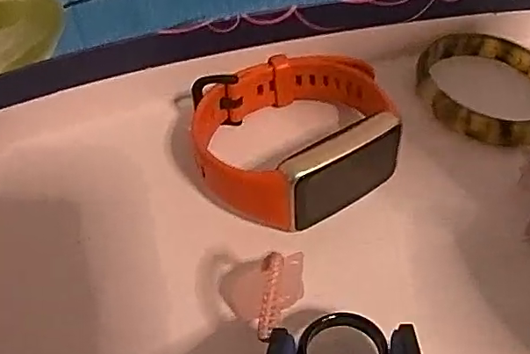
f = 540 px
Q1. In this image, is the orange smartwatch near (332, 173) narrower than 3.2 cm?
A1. no

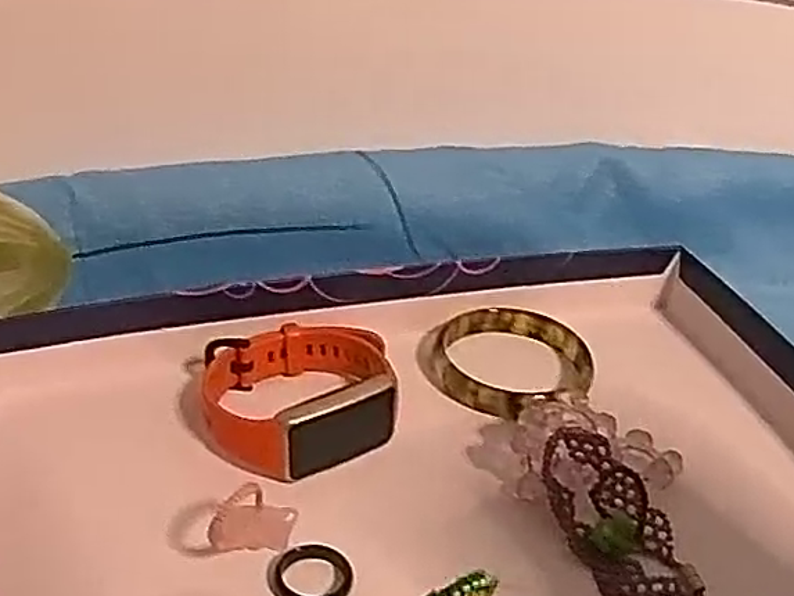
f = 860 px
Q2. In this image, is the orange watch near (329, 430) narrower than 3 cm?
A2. no

